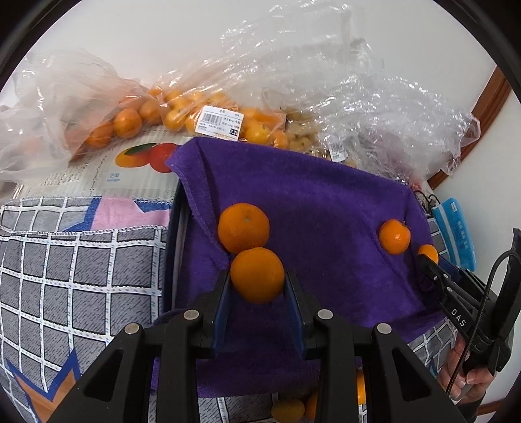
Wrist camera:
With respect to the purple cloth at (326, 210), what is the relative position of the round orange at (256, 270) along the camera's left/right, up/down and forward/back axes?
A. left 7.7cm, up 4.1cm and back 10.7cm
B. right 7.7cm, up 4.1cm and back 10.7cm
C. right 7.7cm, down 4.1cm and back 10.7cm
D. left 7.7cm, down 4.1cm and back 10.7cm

D

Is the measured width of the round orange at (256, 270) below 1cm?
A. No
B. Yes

A

